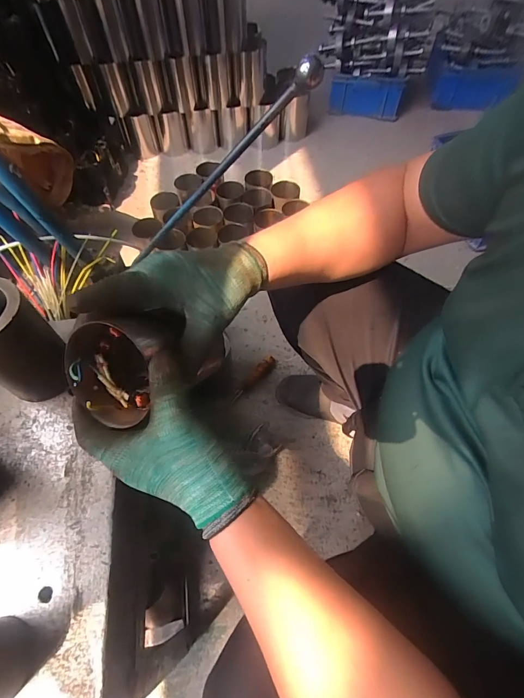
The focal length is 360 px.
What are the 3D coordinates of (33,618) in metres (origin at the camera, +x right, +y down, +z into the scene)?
(-0.223, 0.262, 0.324)

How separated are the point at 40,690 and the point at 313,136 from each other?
5.628 feet

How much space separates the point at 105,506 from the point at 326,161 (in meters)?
1.454

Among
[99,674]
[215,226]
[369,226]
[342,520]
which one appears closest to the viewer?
[99,674]

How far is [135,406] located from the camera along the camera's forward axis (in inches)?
13.26

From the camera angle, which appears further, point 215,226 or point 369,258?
point 215,226

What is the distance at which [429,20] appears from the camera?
1.411 metres

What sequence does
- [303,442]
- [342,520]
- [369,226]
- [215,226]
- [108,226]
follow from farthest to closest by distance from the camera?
[108,226], [215,226], [303,442], [342,520], [369,226]

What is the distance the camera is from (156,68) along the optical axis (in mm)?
1333

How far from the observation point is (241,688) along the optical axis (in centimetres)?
31.7

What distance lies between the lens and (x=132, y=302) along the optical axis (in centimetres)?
30.5

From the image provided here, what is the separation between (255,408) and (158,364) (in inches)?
25.97

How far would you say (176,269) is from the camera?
0.308m

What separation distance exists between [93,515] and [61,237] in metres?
0.429

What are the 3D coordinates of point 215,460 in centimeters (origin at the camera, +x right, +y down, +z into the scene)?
(-3.6, 8.6, 27.2)

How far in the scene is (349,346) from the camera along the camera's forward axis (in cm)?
52.3

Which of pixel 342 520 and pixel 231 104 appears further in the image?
pixel 231 104

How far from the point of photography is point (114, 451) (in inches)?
11.00

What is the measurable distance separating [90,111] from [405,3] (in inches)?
44.93

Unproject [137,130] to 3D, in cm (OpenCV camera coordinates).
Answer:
(-49.6, -85.6, 145.2)

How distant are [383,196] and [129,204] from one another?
117.6 centimetres

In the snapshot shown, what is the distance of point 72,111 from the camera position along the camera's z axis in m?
1.284

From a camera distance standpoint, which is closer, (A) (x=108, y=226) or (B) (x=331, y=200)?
(B) (x=331, y=200)
